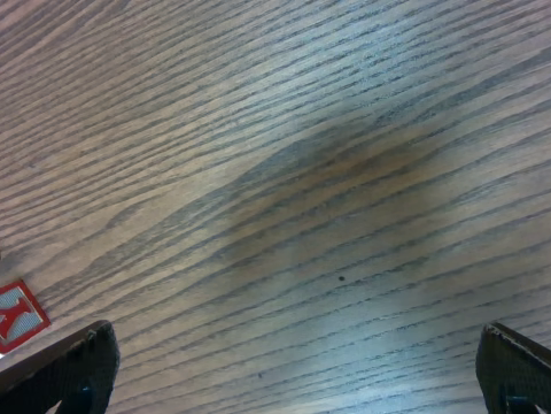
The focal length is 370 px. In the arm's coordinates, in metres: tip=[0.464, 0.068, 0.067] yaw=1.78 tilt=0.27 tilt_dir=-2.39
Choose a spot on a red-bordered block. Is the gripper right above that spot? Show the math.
Red-bordered block: at (12, 317)
Spot straight below the gripper: (318, 251)
Gap right in the image ~ -0.150 m
Gap up in the image ~ -0.038 m
Image right, in the arm's axes = (cos(yaw), sin(yaw)) = (cos(1.78), sin(1.78)) = (-0.208, 0.978)
Image up, in the arm's axes = (-sin(yaw), cos(yaw)) = (-0.978, -0.208)
Move = gap right * image right + gap up * image up = -0.150 * (-0.208, 0.978) + (-0.038) * (-0.978, -0.208) = (0.068, -0.139) m
Goal = tip + move = (0.464, 0.068) + (0.068, -0.139) = (0.532, -0.071) m
Distance to move = sqrt(0.068**2 + (-0.139)**2) = 0.155 m
Lined up (within 0.02 m)? 0.155 >= 0.02, so no
